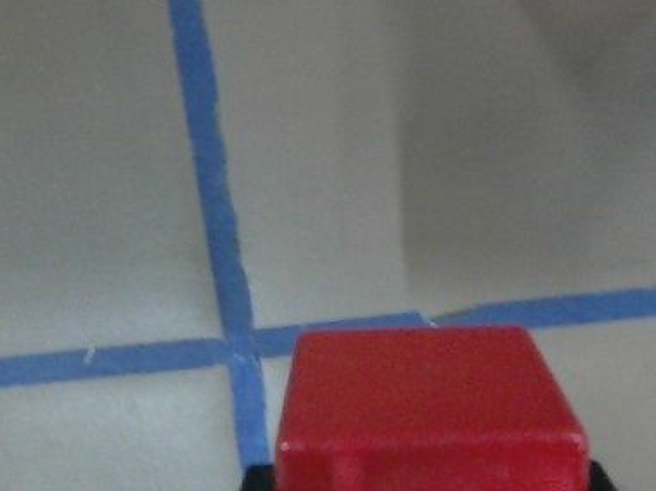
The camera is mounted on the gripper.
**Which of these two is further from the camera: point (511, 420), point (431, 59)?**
I think point (431, 59).

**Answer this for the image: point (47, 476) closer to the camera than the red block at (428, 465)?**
No.

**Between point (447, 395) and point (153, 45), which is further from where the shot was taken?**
Point (153, 45), by depth.

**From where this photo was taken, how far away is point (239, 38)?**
I'd estimate 8.3 inches.

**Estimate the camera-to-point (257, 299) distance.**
It's roughly 9.3 inches from the lens.

